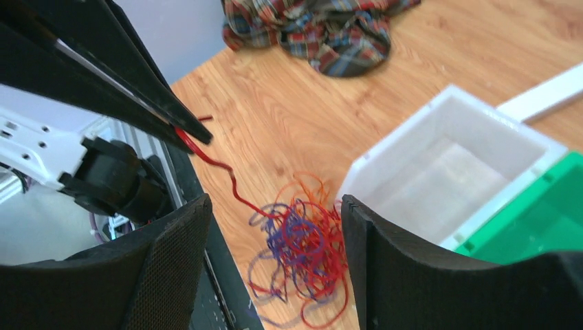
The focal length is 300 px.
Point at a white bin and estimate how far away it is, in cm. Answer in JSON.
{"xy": [462, 157], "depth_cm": 35.3}
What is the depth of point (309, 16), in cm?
49.0
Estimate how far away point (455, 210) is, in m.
0.327
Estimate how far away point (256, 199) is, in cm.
41.8
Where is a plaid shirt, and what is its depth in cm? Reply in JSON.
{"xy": [331, 32], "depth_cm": 49.2}
